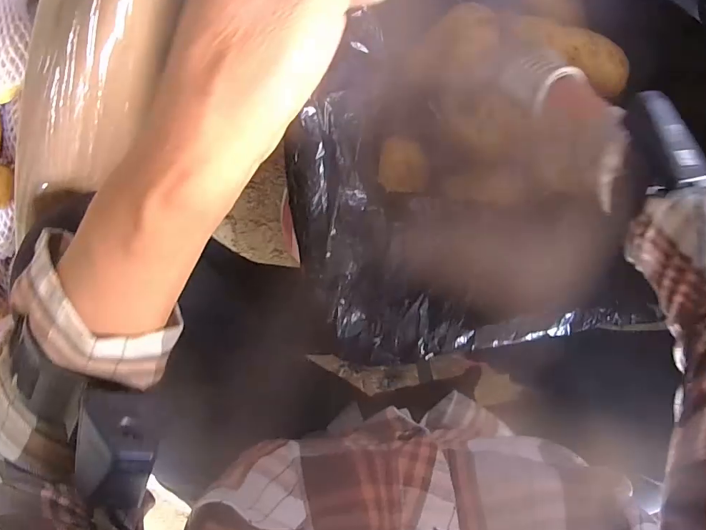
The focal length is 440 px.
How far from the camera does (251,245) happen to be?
0.600m

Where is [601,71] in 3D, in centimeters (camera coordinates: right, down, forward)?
(24.6, -18.9, 35.4)

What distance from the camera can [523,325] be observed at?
0.299 metres

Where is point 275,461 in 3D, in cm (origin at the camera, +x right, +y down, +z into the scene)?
(-4.2, 10.5, 21.6)

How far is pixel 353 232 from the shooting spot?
0.299m

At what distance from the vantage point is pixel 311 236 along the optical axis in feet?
0.938

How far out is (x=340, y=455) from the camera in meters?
0.220

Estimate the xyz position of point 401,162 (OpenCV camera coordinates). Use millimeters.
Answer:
(56, -117, 496)

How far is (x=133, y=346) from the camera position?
0.154 m

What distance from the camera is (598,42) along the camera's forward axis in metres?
0.348

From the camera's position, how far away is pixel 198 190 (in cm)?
12.4

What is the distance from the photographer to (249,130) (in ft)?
0.383
